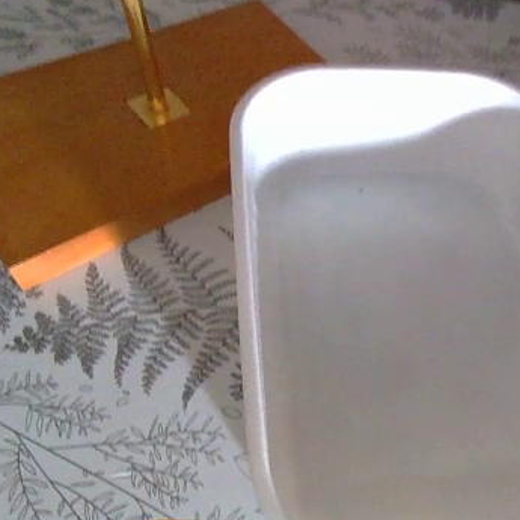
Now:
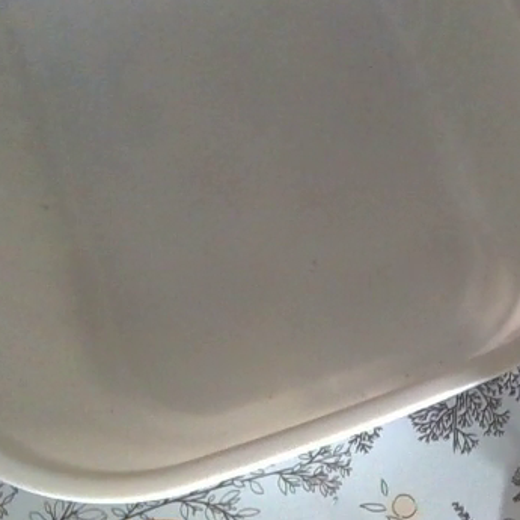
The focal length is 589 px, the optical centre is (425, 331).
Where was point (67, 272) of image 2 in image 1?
[288, 419]
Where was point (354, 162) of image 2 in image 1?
[495, 377]
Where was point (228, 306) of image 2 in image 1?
[396, 467]
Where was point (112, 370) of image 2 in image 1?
[309, 498]
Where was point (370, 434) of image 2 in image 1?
out of view
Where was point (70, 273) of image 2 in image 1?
[290, 421]
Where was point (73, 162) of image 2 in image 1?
[302, 342]
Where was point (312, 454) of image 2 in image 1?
out of view
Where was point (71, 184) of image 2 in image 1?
[299, 357]
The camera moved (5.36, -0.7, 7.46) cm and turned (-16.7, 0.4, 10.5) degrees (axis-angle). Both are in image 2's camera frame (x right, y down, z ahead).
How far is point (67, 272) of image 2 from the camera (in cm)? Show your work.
Match in image 1: (288, 419)
Lens distortion: small
Without the rotation = (288, 419) rotated by (16.7, -0.4, -10.5) degrees = (287, 271)
Parallax in x = 287 - 67 = 220 px
Pixels from centre = 287 - 425 = -138 px
Depth = (focal length · move right - pixels from centre · move ahead) / parallax = (589 · 5.36 - (-138) · 7.46) / 220 = (3157.04 - (-1029.48)) / 220 = 4186.52 / 220 = 19.0 cm
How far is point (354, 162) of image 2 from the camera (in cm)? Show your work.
Match in image 1: (495, 377)
Lens distortion: small
Without the rotation = (495, 377) rotated by (16.7, -0.4, -10.5) degrees = (484, 191)
Parallax in x = 484 - 354 = 130 px
Pixels from centre = 484 - 425 = 59 px
Depth = (focal length · move right - pixels from centre · move ahead) / parallax = (589 · 5.36 - 59 · 7.46) / 130 = (3157.04 - 440.14) / 130 = 2716.9 / 130 = 20.9 cm
